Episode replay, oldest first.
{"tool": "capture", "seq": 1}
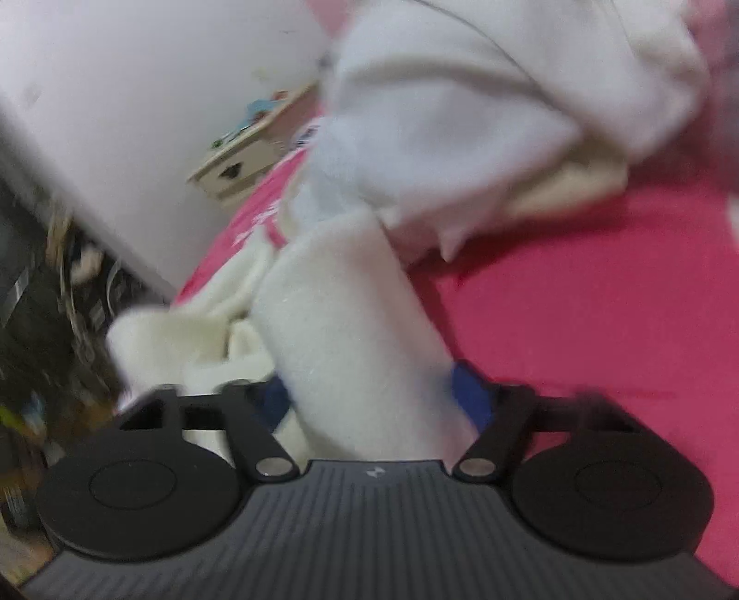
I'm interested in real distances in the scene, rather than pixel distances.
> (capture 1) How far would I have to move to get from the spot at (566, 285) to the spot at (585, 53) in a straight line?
I get 0.152 meters.
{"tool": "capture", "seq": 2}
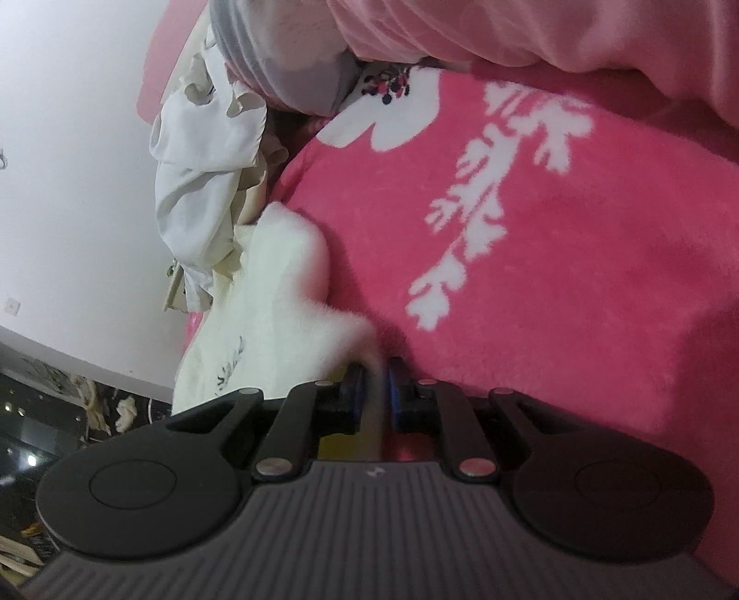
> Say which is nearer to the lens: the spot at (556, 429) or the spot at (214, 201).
The spot at (556, 429), I think.
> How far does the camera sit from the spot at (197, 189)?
Its depth is about 0.376 meters.
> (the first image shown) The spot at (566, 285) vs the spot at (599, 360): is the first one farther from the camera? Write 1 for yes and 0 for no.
1
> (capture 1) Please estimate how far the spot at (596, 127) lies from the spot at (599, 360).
The distance is about 0.139 meters.
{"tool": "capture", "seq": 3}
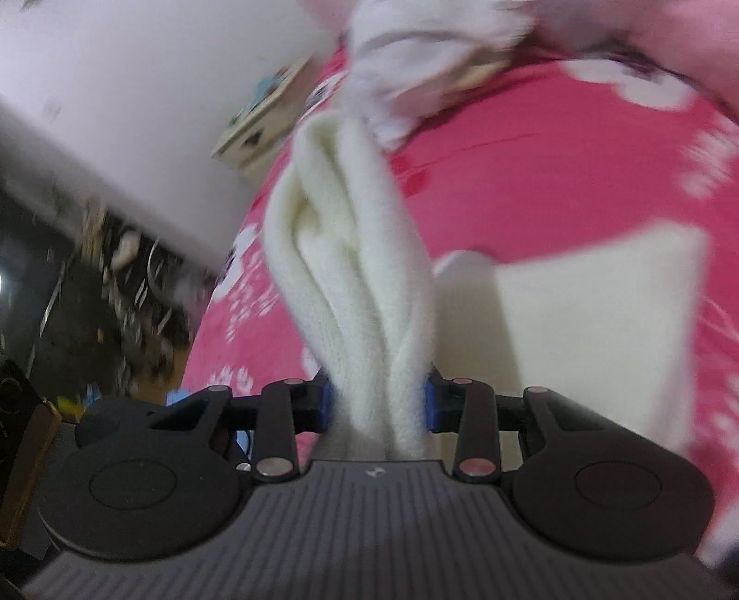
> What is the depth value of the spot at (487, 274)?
It's 0.237 meters away.
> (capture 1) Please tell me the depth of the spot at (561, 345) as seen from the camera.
Estimated at 0.170 meters.
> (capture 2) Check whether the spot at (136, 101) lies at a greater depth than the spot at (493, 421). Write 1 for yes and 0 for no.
1
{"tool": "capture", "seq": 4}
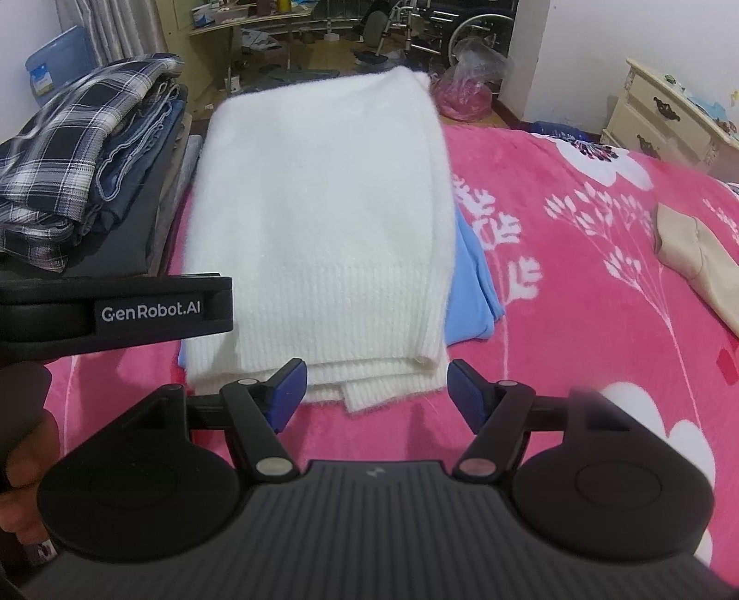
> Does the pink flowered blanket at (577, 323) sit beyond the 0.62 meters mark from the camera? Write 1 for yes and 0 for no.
0
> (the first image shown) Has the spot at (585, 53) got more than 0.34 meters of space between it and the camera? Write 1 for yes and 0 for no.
0
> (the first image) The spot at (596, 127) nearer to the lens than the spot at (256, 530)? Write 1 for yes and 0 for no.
0
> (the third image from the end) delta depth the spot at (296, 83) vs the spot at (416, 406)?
That's about 0.173 meters.
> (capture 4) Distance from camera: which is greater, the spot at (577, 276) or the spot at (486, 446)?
The spot at (577, 276) is farther.
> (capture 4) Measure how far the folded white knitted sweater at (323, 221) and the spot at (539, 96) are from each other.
About 1.485 meters apart.
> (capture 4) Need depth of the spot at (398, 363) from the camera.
About 0.218 meters from the camera.
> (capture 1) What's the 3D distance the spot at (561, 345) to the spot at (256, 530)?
0.176 meters
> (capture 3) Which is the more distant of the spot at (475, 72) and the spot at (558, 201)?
My answer is the spot at (475, 72).
